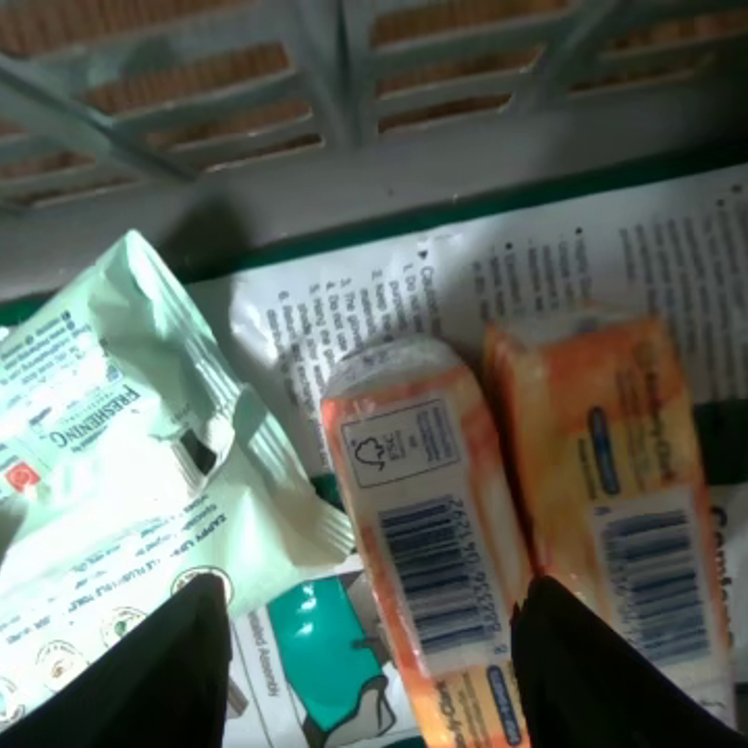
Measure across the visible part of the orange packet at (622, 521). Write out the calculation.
Actual span ≈ 2.8 cm
Endpoints: (531, 540), (710, 504)
Apparent span = √((710 − 531)² + (540 − 504)²) = 183 px
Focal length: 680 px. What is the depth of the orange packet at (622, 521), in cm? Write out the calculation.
Depth = focal length × actual span / apparent span = 680 × 2.8 / 183 = 10.4 cm
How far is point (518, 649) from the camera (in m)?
0.094
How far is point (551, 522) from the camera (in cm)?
10.6
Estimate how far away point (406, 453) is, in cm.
10.2
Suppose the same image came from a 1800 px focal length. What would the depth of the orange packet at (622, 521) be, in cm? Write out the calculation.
Depth = focal length × actual span / apparent span = 1800 × 2.8 / 183 = 27.5 cm
